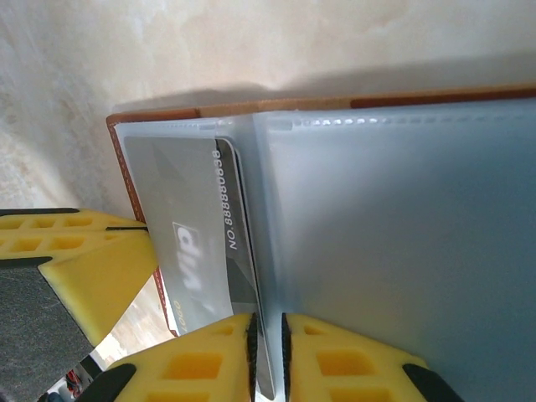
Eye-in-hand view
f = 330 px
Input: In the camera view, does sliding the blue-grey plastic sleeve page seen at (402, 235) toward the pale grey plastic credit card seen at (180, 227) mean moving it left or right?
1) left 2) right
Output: 1)
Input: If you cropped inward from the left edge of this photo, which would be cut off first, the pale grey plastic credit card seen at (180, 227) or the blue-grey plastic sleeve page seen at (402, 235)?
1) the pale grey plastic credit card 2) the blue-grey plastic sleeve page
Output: 1)
